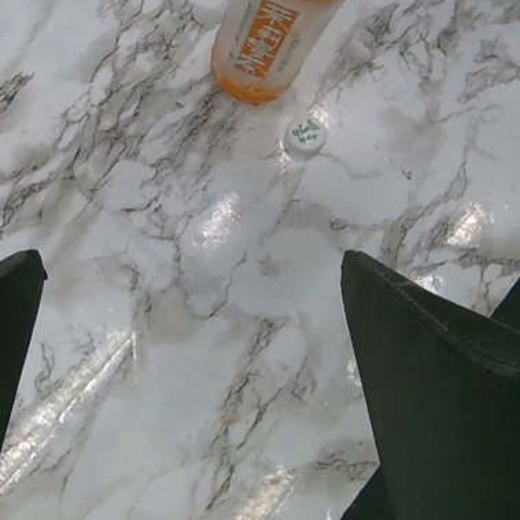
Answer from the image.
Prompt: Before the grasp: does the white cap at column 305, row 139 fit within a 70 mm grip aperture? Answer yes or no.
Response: Yes

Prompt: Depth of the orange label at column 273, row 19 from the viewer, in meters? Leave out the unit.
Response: 0.301

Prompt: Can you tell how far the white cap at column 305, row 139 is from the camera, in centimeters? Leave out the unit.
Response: 41.3

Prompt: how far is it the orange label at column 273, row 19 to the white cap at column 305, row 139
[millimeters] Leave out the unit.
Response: 130

